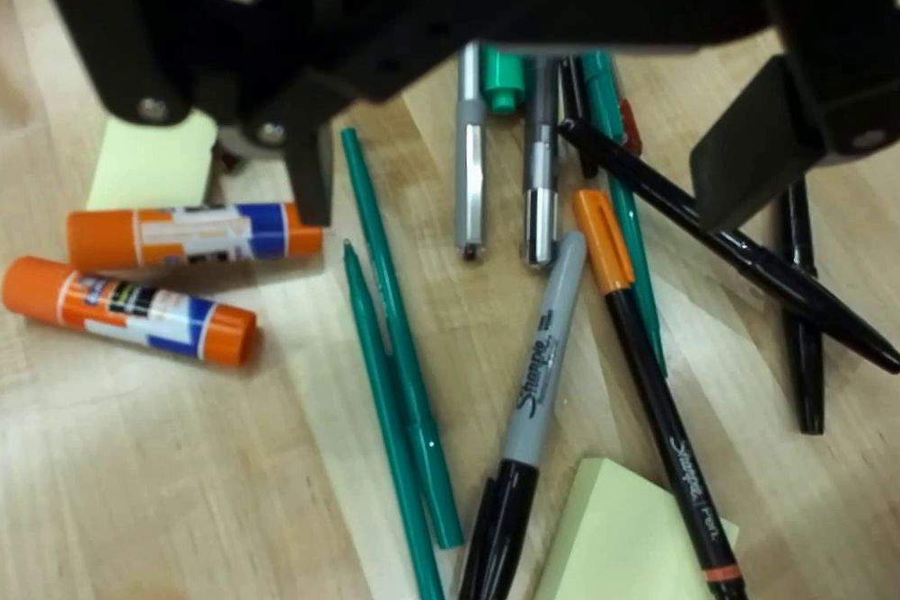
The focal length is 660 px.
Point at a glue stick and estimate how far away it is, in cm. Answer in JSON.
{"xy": [189, 233], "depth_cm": 20.7}
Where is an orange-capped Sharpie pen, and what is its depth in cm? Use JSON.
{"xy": [657, 393], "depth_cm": 20.6}
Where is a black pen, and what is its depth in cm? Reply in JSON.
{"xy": [798, 292], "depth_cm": 21.1}
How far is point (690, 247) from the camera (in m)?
0.231
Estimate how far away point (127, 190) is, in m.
0.221
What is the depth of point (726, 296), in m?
0.228
